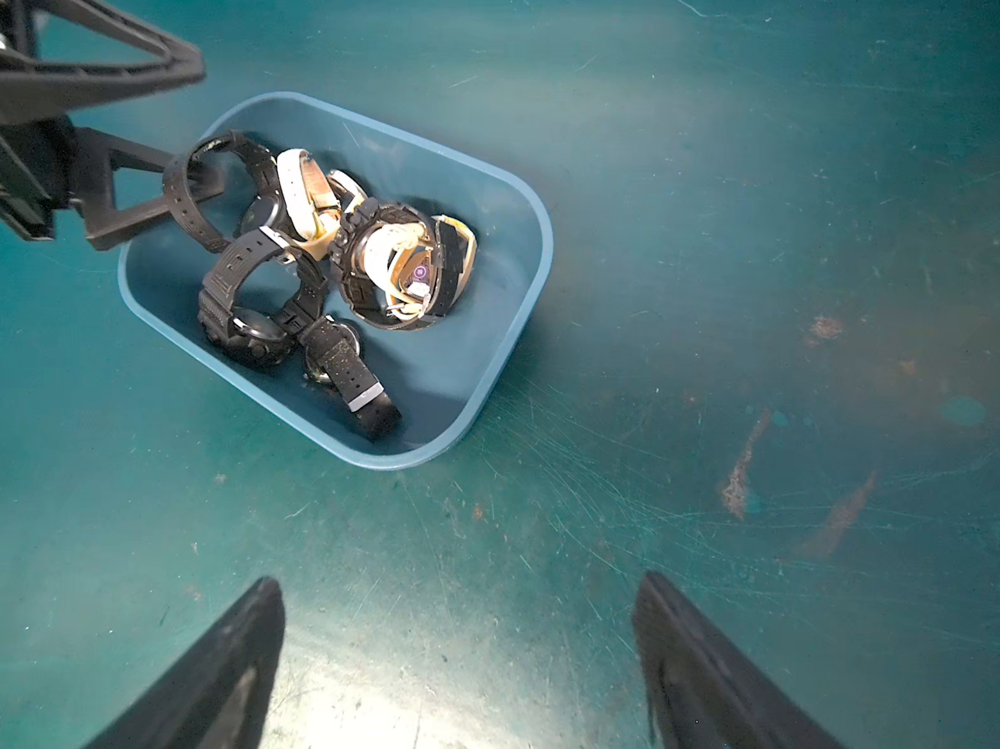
the blue-grey plastic storage box seen at (437, 368) offset from gripper (L/R) (cm; use signs: + is right): -1.2
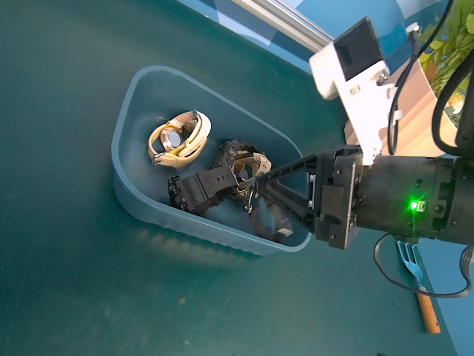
the blue-grey storage box seen at (162, 94) offset from gripper (L/R) (cm; positive means right): -9.4
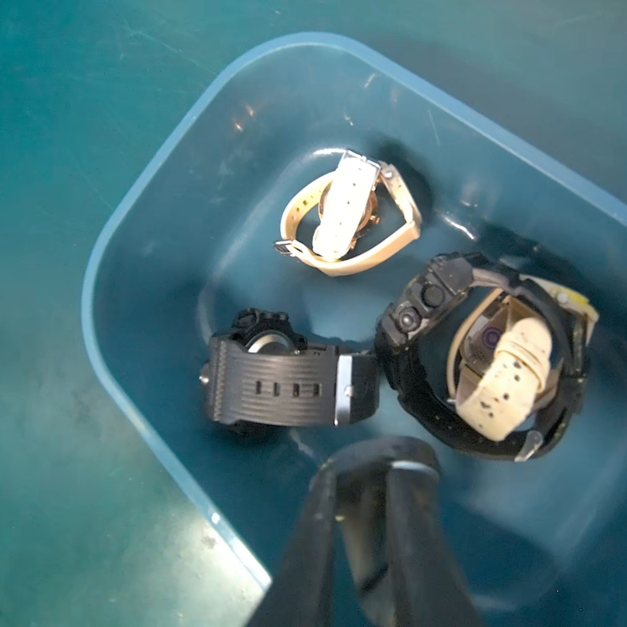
the chunky black watch seen at (272, 380) offset from gripper (L/R) (cm; count right as positive): -3.4
